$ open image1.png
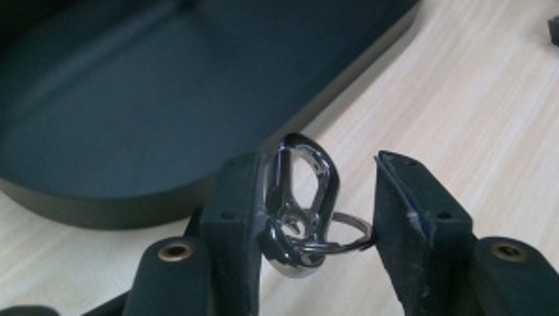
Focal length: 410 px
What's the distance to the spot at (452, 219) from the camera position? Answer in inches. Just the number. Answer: 3
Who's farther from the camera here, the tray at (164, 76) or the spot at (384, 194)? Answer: tray at (164, 76)
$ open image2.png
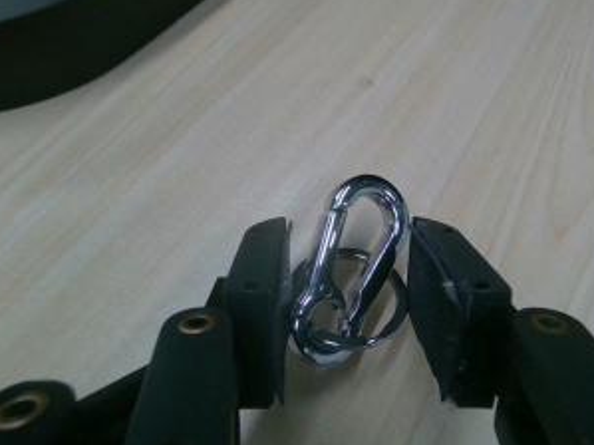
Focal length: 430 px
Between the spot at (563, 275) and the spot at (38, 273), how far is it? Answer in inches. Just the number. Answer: 6
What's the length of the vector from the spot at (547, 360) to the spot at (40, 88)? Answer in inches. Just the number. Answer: 6
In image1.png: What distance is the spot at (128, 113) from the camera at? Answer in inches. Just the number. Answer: 8
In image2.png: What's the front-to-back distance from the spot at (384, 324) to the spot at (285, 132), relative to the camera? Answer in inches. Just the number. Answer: 2
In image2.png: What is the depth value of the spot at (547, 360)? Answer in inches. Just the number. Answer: 2
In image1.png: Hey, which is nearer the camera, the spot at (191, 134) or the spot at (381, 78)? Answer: spot at (191, 134)
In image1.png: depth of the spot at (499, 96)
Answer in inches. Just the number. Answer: 10
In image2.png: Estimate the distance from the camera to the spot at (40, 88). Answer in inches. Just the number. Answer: 6
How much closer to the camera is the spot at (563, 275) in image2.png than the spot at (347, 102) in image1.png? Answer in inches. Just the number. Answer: 4
